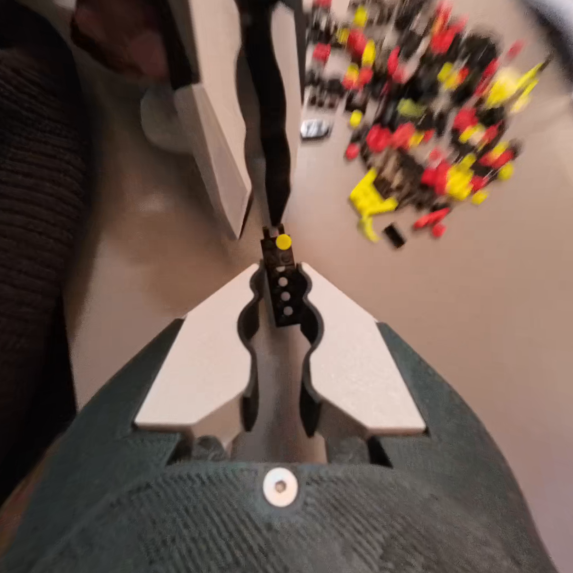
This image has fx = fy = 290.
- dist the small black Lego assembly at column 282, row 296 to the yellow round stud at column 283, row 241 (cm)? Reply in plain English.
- 2.9 centimetres
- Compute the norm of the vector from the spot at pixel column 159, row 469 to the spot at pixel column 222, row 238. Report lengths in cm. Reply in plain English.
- I'd say 13.9 centimetres.
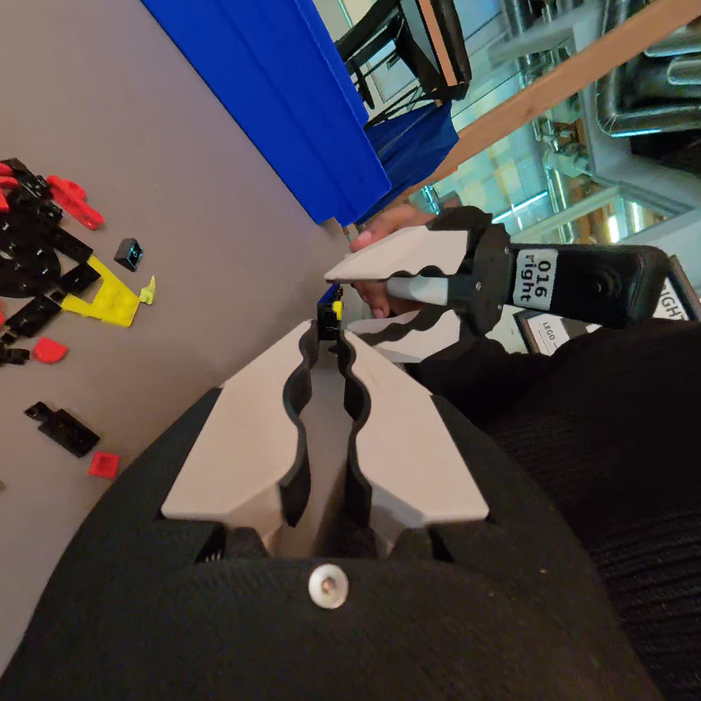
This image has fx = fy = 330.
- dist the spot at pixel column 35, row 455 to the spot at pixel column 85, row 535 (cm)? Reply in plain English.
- 6.5 centimetres
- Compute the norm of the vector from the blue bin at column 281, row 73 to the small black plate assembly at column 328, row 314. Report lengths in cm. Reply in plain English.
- I'd say 28.9 centimetres.
